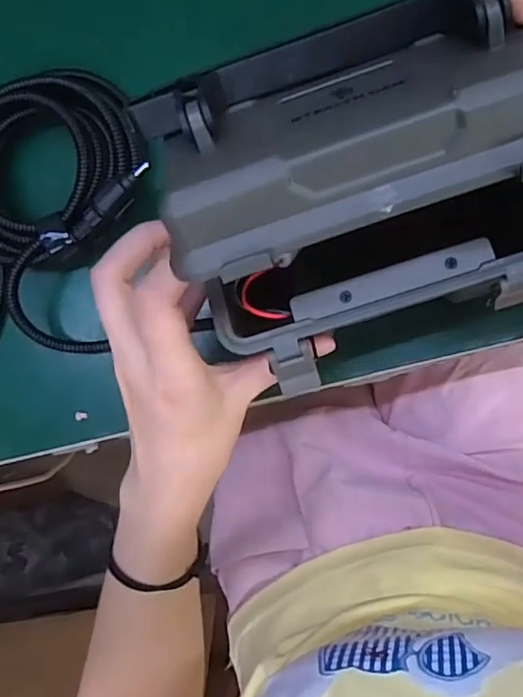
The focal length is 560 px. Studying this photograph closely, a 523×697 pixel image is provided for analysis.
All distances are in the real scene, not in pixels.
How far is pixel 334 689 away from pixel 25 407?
318mm

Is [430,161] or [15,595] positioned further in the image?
[15,595]

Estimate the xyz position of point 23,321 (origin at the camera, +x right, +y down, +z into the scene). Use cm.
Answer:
(-15.1, -1.7, 36.7)

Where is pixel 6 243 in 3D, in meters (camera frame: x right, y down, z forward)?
(-0.163, -0.068, 0.370)

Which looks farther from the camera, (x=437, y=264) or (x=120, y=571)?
(x=120, y=571)

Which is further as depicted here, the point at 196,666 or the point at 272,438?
the point at 272,438

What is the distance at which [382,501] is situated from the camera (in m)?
0.443

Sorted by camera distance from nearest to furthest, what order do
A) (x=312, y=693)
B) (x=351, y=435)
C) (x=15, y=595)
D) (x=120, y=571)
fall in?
(x=312, y=693) < (x=120, y=571) < (x=351, y=435) < (x=15, y=595)

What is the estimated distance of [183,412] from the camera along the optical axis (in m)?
0.266

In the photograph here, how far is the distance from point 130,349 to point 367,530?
26.2 centimetres

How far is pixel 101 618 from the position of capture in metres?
0.352

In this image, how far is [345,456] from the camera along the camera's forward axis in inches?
18.19

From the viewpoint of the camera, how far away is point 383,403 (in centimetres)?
51.3

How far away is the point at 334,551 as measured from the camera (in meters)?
0.426

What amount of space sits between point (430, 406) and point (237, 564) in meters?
0.214

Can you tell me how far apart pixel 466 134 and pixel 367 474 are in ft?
1.031

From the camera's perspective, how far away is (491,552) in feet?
1.304

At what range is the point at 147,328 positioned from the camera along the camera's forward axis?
0.250m

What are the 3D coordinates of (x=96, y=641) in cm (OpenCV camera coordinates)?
(-10.0, 17.7, 35.5)

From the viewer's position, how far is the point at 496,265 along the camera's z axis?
25.8cm

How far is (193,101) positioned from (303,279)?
146 millimetres

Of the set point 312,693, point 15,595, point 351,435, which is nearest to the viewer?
point 312,693

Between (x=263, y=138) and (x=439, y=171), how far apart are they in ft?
0.233
